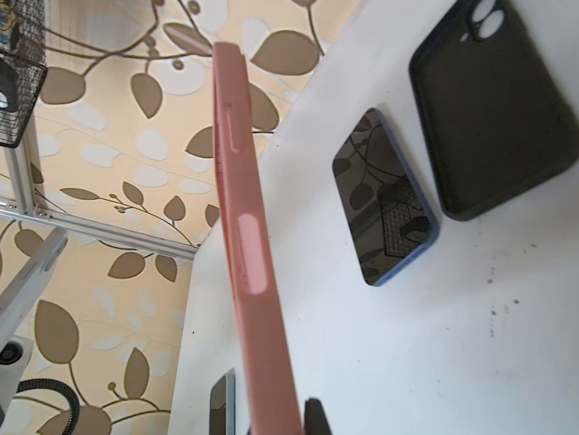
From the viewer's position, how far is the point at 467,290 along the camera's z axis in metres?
0.184

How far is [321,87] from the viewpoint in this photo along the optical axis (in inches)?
17.42

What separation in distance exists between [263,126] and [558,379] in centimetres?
54.2

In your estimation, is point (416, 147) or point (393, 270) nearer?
point (393, 270)

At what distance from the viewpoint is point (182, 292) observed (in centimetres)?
92.5

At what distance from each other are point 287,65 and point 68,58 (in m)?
0.334

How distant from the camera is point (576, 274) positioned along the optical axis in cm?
14.3

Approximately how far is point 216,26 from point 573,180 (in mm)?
464

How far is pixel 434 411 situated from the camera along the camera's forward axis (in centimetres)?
18.0

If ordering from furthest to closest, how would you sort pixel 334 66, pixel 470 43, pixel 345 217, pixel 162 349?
pixel 162 349, pixel 334 66, pixel 345 217, pixel 470 43

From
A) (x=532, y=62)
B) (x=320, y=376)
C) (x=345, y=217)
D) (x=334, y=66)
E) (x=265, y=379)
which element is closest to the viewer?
(x=265, y=379)

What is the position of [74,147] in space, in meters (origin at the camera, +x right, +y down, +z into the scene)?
(-0.429, -0.129, 0.645)

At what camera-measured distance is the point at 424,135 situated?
0.235 m

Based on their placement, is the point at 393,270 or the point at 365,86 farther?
the point at 365,86

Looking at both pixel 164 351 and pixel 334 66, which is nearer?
pixel 334 66

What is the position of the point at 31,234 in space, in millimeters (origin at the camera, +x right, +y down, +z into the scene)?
(-648, 42, 799)

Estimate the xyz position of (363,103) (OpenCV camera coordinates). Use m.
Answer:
(0.076, -0.110, 0.341)

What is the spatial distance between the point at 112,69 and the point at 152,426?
28.49 inches

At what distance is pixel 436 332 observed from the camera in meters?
0.192

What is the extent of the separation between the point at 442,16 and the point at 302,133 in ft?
0.720

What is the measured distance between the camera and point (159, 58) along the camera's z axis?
1.655ft

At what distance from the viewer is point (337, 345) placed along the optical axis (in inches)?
10.62

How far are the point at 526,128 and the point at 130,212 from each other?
2.759 ft
